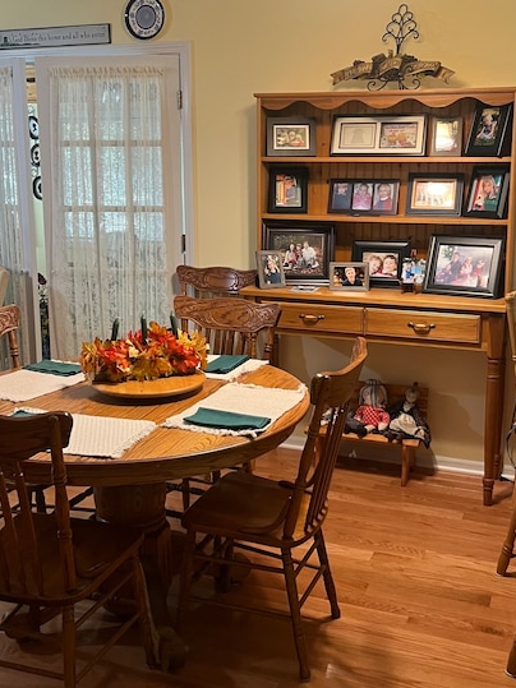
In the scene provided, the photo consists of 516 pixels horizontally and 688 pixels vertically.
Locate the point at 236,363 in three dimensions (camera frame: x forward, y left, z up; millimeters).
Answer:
(2965, 79, -71)

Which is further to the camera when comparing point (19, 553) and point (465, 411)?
point (465, 411)

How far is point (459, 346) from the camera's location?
348cm

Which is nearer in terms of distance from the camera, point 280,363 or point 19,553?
point 19,553

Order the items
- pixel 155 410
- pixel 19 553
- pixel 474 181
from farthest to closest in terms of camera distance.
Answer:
pixel 474 181 > pixel 155 410 > pixel 19 553

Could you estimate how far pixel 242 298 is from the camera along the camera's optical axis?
396 cm

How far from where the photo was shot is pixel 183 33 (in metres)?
4.13

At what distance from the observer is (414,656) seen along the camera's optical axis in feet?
8.26

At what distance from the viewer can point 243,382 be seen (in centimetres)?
277

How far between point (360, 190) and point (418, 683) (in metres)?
2.33

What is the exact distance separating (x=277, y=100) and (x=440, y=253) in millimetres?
1087

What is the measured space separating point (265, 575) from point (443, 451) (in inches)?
55.3

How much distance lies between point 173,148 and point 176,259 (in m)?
0.61

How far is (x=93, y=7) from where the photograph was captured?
427cm

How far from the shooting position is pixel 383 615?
8.97 feet

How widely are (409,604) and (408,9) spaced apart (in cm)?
266

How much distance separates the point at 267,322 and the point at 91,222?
1704 millimetres

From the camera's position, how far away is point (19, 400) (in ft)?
8.33

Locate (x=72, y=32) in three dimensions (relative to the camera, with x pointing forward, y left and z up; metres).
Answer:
(4.34, 1.04, 1.74)

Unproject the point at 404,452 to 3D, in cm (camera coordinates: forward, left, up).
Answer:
(377, -69, -51)

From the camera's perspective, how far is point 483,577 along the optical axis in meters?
2.98

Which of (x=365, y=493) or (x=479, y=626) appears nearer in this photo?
(x=479, y=626)

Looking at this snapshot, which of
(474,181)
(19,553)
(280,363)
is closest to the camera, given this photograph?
(19,553)
